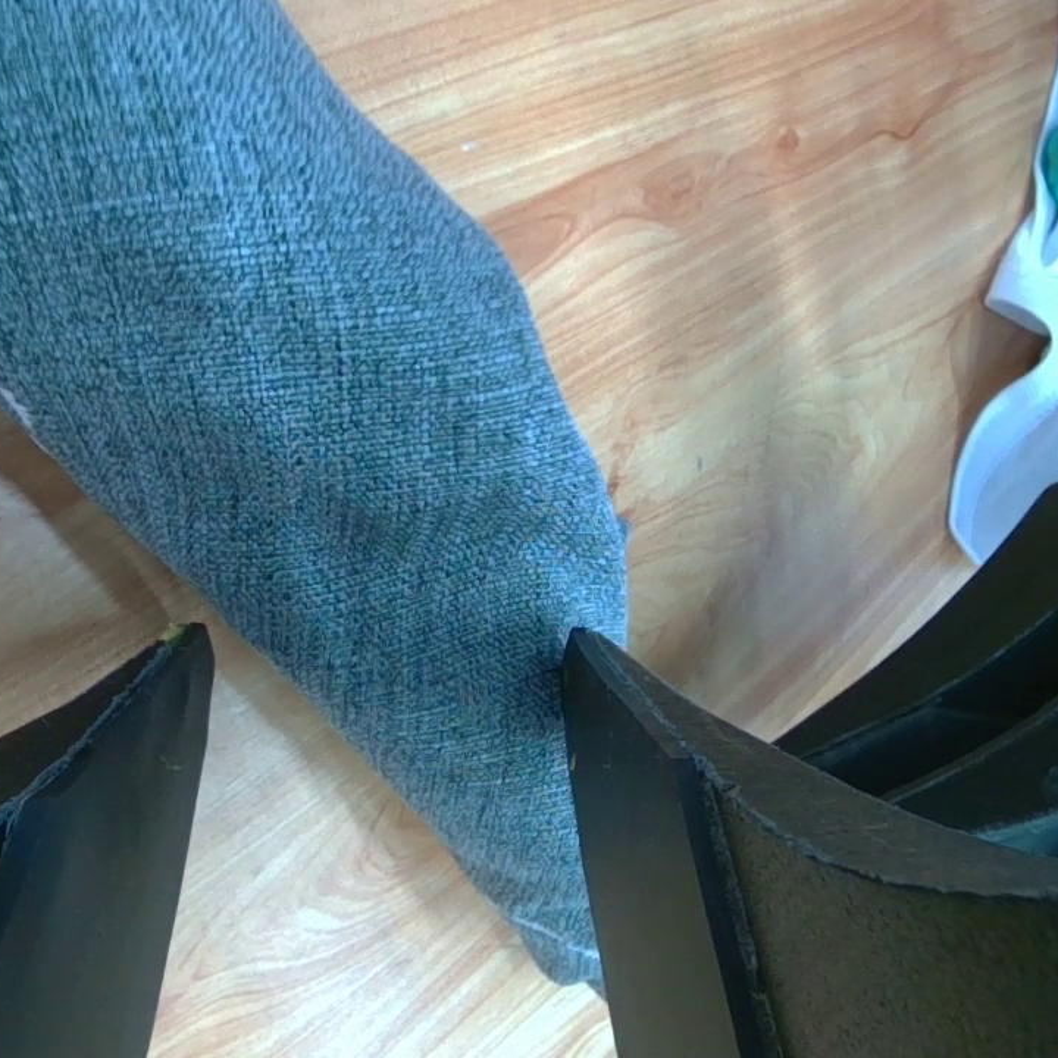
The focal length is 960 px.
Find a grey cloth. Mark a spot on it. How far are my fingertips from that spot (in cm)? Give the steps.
Where the fingertips would meet: pixel (386, 660), depth ≈ 14.9 cm
Grey cloth: pixel (93, 181), depth ≈ 10.7 cm
Ahead = object depth - fingertip depth = 10.7 - 14.9 = -4.2 cm
Right of the fingertips ≈ -3.3 cm
Down from the fingertips ≈ -5.9 cm
Total distance = √(ahead² + right² + down²) = √((-4.2)² + (-3.3)² + (-5.9)²) = 8.0 cm
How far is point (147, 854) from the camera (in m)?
0.11
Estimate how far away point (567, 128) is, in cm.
19.4
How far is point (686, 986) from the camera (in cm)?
8.8
